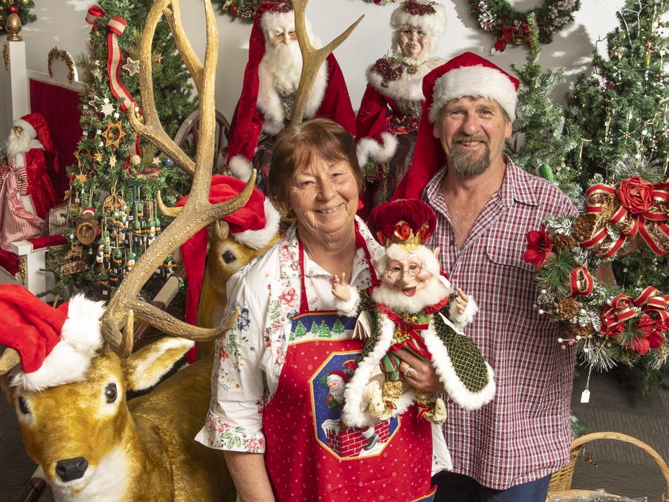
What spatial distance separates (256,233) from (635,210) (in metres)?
1.17

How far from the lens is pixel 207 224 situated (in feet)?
5.56

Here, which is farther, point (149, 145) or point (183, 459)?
point (149, 145)

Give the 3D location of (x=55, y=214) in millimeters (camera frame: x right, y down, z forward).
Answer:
(-1920, -252, 4530)

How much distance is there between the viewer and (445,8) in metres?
4.44

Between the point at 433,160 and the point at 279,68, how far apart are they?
193cm

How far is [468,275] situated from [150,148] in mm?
2746

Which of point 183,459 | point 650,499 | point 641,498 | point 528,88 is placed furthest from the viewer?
point 528,88

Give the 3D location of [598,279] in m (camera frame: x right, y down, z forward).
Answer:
(0.63, 0.07, 1.66)

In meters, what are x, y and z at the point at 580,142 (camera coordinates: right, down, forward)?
(1.37, -0.61, 3.88)

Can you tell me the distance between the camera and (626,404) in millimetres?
4052

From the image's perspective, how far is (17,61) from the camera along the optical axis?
4.80m

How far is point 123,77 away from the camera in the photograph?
3957mm

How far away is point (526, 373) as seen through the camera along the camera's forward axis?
1734mm

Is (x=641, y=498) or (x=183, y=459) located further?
(x=641, y=498)

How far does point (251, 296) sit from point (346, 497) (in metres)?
0.47

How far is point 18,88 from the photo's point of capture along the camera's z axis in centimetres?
485

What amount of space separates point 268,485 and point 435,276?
591 mm

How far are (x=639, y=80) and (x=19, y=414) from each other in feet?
11.9

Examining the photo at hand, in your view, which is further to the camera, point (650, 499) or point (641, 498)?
point (650, 499)

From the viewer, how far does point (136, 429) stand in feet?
5.28

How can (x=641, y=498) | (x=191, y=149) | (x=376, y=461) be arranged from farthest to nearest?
(x=191, y=149)
(x=641, y=498)
(x=376, y=461)

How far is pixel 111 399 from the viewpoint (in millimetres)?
1494
